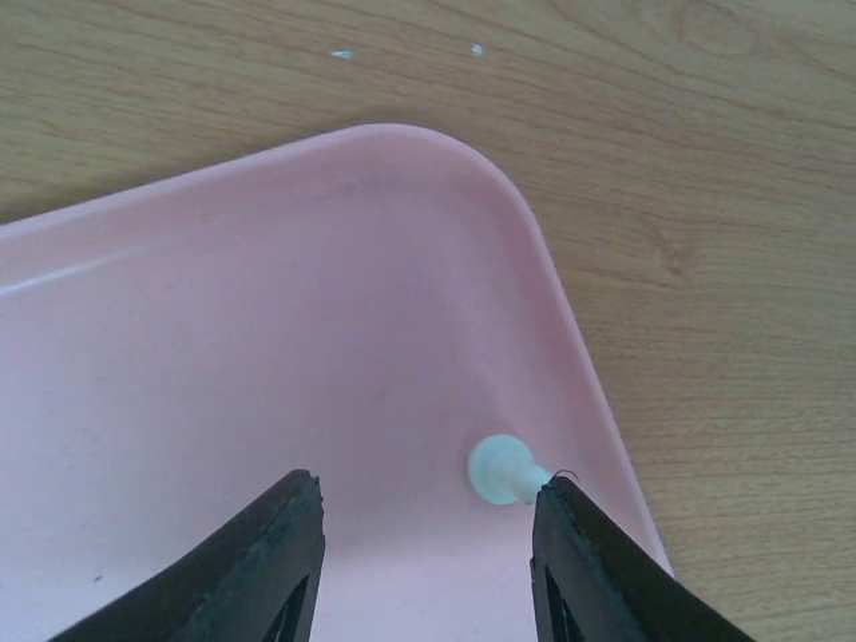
Q: What's the remaining forward stroke to the pink tray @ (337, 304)? A rough figure will do.
A: approx. 38 mm
Q: From the wrist cam's point of view, where is the pink tray relative to the gripper's aim, horizontally and vertically? A rough figure will do.
A: left by 23 mm and up by 23 mm
